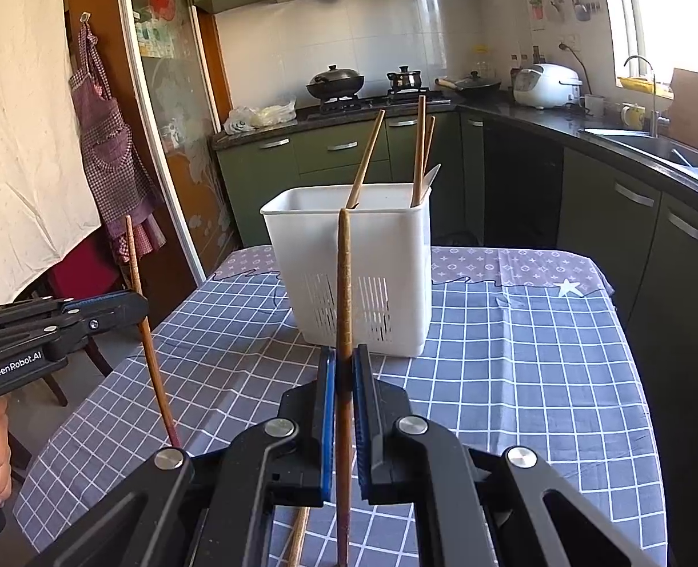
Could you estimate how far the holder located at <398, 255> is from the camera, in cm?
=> 27.6cm
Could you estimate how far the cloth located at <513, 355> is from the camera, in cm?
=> 31.7cm
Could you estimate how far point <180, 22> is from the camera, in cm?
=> 124.6cm
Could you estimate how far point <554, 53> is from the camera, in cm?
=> 128.3cm
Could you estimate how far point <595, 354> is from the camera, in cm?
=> 29.0cm
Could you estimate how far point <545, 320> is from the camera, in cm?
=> 34.7cm
